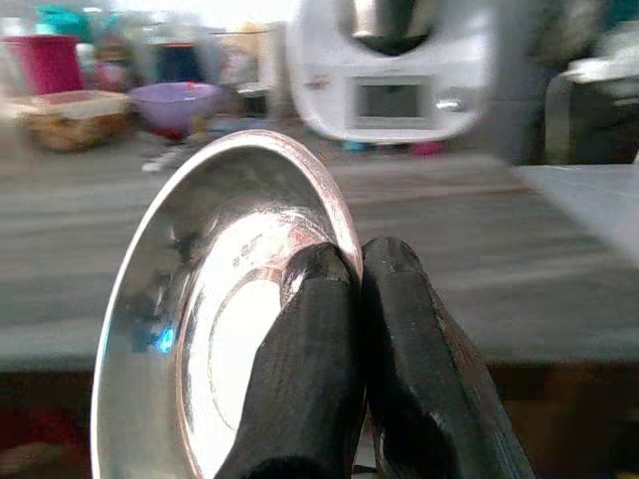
Q: does the camera sit more than 10 centimeters from the spot at 483,306
A: Yes
Q: Tell me which of the spot at 39,271 and the spot at 49,327 is more distant from the lens. Use a full sentence.
A: Between the spot at 39,271 and the spot at 49,327, the more distant from the lens is the spot at 39,271.
Q: depth of the spot at 52,139
Use a full sentence.
A: The camera sees the spot at 52,139 at a depth of 58.0 centimeters.
Q: From the spot at 49,327, how far is the spot at 52,300? Reply in plain English.
A: Straight-line distance, the spot at 49,327 to the spot at 52,300: 3.1 centimeters.
